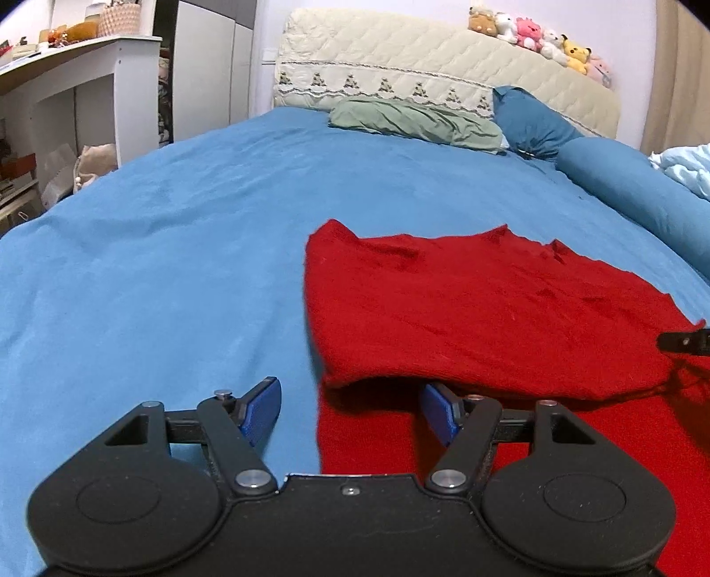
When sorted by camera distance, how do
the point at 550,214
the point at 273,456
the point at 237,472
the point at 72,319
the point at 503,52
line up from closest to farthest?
the point at 237,472 → the point at 273,456 → the point at 72,319 → the point at 550,214 → the point at 503,52

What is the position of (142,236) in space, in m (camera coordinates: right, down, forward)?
(-0.196, -0.069, 0.263)

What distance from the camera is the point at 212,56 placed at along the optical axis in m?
0.975

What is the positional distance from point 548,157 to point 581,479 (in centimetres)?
158.0

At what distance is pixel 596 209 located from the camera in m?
0.655

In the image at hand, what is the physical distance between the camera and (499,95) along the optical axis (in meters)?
1.234

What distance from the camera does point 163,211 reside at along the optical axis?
0.306 metres

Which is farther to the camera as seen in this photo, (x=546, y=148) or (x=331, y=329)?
(x=546, y=148)

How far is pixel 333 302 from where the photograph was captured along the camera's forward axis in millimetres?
191

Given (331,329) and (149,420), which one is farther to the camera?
(331,329)

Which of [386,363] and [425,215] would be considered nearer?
[386,363]

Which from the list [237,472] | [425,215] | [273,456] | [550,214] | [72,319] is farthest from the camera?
[550,214]

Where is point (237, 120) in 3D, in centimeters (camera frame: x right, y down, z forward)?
(-57.5, -96.4, 141.5)

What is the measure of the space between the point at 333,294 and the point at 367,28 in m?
1.677

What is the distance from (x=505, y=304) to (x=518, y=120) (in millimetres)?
1473

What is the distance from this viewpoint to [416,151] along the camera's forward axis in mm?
803

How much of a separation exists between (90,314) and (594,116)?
207.0cm

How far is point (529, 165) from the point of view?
989 millimetres

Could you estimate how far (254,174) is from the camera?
44.7 centimetres

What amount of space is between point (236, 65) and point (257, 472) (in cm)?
176.1

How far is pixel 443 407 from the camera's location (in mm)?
111

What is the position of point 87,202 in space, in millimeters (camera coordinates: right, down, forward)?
(-324, -132, 296)

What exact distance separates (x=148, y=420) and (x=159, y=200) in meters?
0.340
